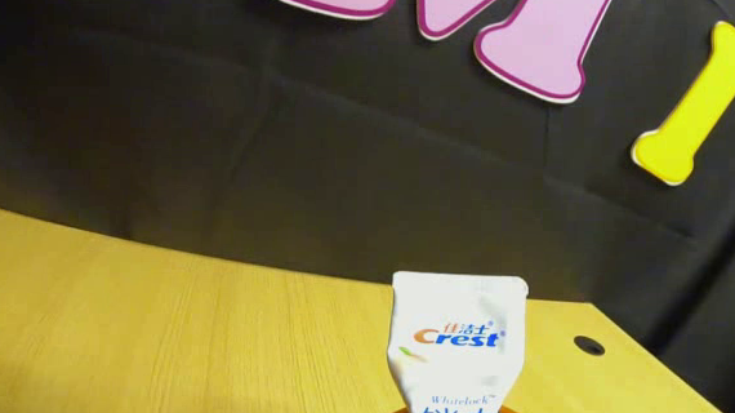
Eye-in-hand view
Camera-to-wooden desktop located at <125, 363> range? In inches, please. about 10.9 inches
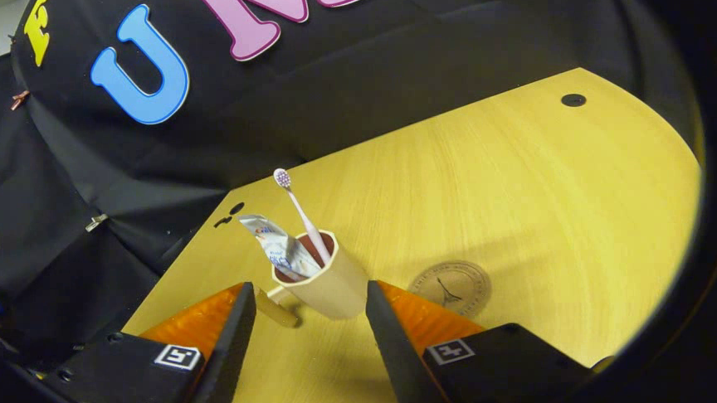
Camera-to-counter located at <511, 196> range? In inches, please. about 12.2 inches
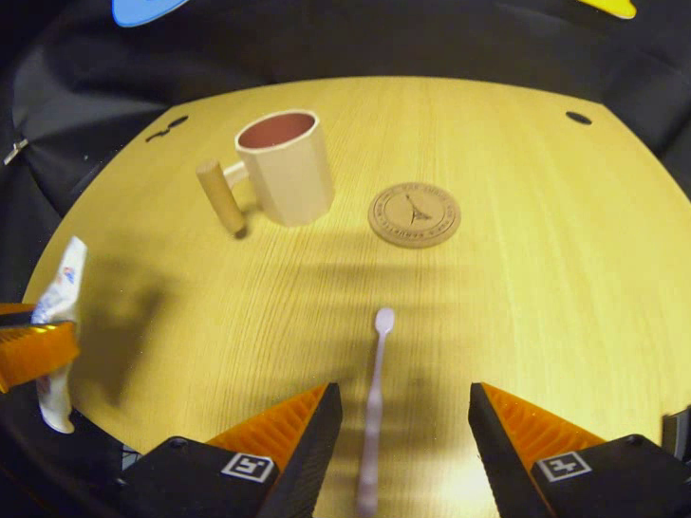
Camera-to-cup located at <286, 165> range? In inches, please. about 9.3 inches
